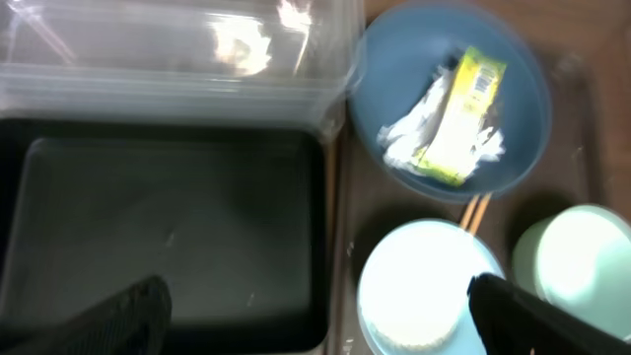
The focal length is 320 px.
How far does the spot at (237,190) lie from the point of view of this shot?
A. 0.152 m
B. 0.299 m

B

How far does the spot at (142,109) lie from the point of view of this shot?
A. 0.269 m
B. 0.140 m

A

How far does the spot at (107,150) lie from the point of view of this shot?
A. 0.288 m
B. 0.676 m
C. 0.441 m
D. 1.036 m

A

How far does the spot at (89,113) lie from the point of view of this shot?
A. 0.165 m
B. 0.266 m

B

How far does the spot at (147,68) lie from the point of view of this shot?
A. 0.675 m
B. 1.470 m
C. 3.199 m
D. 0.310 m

D

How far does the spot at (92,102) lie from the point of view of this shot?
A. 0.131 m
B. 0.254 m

B

